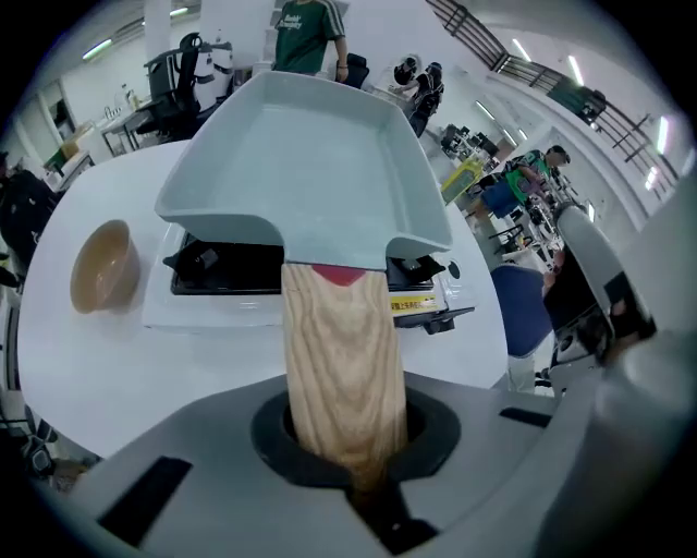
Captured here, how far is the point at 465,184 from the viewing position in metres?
0.31

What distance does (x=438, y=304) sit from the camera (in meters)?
0.16

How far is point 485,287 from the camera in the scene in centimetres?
33.2

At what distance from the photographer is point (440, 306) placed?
0.513ft

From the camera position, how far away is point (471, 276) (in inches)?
12.73

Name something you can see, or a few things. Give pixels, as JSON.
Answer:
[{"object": "stove", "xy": [218, 266]}, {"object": "pan", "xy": [316, 164]}]

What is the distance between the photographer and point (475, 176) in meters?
0.28
